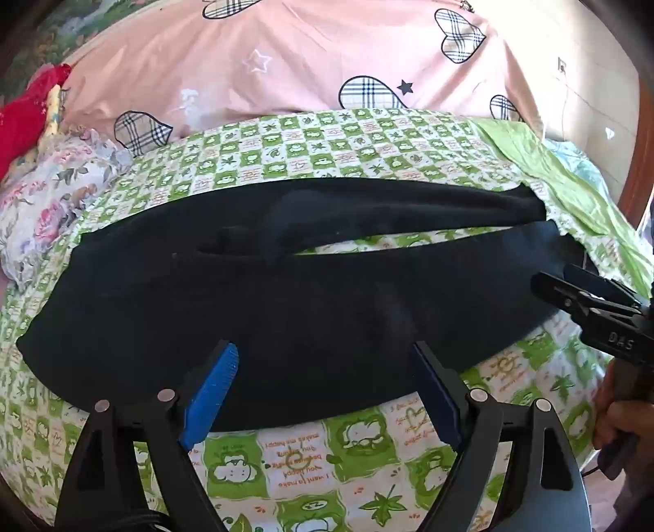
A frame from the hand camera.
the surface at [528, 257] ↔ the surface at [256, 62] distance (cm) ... 61.3
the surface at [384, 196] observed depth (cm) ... 30.2
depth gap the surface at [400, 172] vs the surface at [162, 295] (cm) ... 16.4
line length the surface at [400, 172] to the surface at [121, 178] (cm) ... 57.5
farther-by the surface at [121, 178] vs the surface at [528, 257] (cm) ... 19.1
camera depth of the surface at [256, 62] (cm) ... 39.7
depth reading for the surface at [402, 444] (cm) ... 13.1
